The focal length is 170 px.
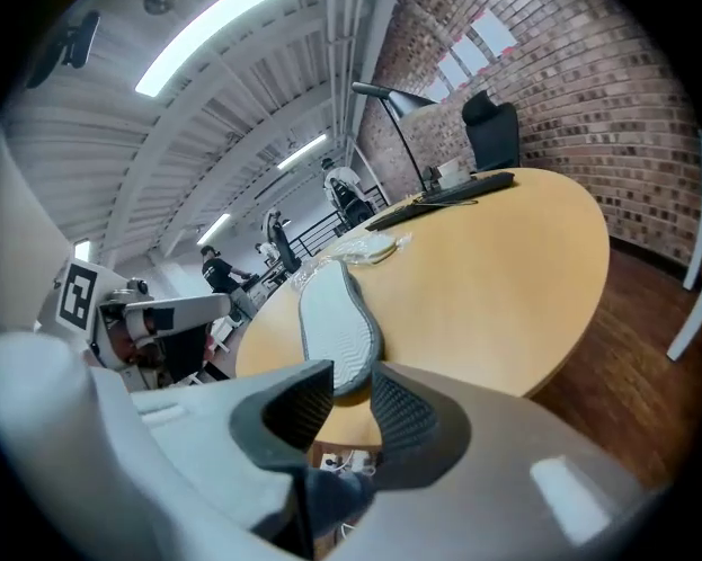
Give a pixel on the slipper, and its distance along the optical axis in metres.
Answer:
[336,322], 0.177 metres

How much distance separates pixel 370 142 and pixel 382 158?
1.656 feet

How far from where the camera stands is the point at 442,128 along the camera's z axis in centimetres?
138.9

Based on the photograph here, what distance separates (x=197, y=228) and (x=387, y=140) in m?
5.07

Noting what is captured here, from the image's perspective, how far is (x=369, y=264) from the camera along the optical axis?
1.132ft

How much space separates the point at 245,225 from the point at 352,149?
396.8cm

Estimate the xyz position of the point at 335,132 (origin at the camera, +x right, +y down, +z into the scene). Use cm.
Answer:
(-38.5, -360.4, 335.5)

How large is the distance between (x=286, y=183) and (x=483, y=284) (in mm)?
5363

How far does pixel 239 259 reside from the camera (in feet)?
15.24

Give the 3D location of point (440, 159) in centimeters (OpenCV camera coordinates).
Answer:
(116.4, -158.3, 179.8)

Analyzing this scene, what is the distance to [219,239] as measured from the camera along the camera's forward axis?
14.427 feet

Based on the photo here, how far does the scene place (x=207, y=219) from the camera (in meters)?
3.77

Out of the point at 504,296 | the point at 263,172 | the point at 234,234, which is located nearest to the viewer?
the point at 504,296

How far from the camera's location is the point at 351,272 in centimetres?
37.1

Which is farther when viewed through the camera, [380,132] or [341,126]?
[341,126]

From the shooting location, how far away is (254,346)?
1.069 feet

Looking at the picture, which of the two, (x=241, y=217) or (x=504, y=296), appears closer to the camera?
(x=504, y=296)

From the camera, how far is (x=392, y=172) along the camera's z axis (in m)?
3.40
